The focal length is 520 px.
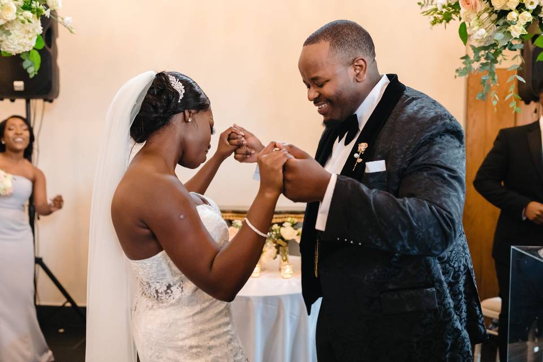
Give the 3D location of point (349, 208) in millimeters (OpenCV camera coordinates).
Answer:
(220, 79, 1459)

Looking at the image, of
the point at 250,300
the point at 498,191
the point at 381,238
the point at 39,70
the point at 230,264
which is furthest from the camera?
the point at 39,70

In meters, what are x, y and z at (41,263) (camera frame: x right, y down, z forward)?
(-2.19, 0.79, 4.91)

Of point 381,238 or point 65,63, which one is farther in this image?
point 65,63

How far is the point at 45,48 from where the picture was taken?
4.82m

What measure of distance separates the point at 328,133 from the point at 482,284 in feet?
11.9

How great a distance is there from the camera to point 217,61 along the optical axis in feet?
17.3

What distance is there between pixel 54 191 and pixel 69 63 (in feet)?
4.43

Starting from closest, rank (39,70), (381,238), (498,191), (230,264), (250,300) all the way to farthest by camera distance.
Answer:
(381,238)
(230,264)
(250,300)
(498,191)
(39,70)

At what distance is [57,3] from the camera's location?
2.60 m

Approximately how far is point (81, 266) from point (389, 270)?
457 centimetres

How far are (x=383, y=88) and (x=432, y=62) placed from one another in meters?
3.50

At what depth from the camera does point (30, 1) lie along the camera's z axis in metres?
2.48

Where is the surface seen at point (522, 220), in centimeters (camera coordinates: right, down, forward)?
(176, 28, 362)

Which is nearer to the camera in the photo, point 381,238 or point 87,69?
point 381,238

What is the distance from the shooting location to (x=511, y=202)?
364 cm

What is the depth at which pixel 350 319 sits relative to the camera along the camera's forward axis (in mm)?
1686

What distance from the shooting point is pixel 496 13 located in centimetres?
208

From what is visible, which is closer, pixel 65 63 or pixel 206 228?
pixel 206 228

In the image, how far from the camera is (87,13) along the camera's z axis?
530 centimetres

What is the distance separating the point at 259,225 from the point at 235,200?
3.66 meters

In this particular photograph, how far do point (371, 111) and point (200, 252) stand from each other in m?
0.79

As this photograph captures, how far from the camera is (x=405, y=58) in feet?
16.7
